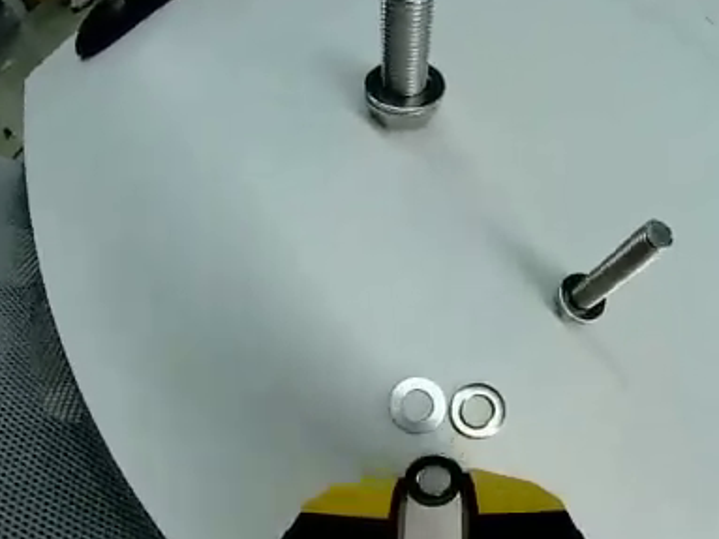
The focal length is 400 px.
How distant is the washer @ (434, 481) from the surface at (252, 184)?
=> ~13.8 centimeters
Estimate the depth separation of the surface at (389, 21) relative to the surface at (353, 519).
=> Looks like 4.8 centimeters.
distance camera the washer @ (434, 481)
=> The depth is 11.4 centimeters.
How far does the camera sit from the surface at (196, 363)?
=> Roughly 14.0 centimeters.
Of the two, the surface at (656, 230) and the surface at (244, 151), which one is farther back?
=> The surface at (244, 151) is more distant.
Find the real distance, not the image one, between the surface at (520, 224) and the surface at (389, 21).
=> About 9.4 centimeters, straight-line.
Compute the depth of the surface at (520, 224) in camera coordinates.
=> That's 14.7 centimeters.
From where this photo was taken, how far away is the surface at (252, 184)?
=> It's 16.7 centimeters away.
